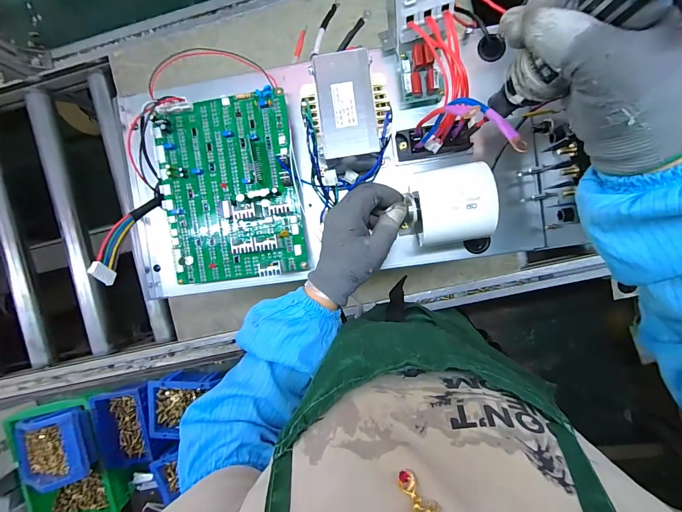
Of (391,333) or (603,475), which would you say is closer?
(603,475)

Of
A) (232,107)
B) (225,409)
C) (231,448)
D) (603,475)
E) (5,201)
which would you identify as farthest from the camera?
(5,201)

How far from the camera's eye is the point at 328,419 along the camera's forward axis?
0.233 m

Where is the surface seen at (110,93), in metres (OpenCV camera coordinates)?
(-0.481, -0.338, 0.692)

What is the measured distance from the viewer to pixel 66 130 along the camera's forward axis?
1.328 meters

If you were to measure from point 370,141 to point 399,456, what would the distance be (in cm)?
25.8

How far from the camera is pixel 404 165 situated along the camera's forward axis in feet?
1.316

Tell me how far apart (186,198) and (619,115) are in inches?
15.76

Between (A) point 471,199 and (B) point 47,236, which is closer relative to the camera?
(A) point 471,199

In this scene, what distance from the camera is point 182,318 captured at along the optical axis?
2.180ft

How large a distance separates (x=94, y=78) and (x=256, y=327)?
0.699 m

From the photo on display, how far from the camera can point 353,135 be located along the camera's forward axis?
31.6cm

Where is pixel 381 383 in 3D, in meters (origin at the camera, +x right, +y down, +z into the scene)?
(0.031, 0.097, 0.253)

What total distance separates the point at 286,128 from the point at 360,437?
322 millimetres

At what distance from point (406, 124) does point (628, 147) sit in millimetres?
237

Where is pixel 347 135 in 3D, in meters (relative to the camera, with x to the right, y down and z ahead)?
(0.006, -0.115, 0.316)

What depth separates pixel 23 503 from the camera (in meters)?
0.649

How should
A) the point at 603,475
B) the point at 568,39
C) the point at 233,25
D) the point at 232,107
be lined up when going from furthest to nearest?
the point at 233,25 → the point at 232,107 → the point at 603,475 → the point at 568,39

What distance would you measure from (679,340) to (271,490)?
1.051 feet

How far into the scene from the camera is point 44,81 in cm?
69.9

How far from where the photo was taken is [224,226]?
0.391m

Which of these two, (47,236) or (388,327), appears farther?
(47,236)

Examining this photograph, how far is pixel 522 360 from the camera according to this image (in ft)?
4.253
